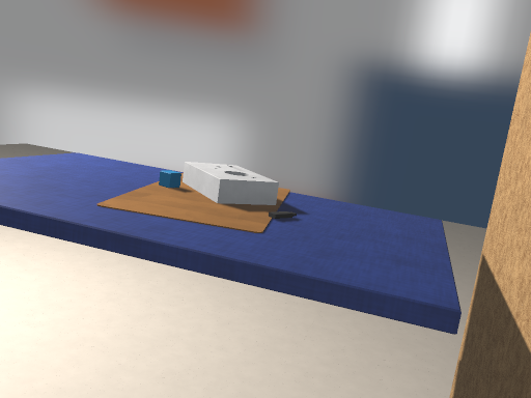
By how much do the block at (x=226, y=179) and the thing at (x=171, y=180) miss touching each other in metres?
0.026 m
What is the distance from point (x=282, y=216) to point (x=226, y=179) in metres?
0.126 m
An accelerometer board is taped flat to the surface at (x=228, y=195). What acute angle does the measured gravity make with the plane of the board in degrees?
0°
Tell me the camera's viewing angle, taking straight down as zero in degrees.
80°
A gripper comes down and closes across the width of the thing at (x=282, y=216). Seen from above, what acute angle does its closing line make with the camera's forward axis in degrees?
42°
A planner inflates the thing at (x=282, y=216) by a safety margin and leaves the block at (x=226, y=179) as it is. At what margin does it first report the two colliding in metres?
0.077 m
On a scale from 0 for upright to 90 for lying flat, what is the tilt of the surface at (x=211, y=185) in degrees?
0°
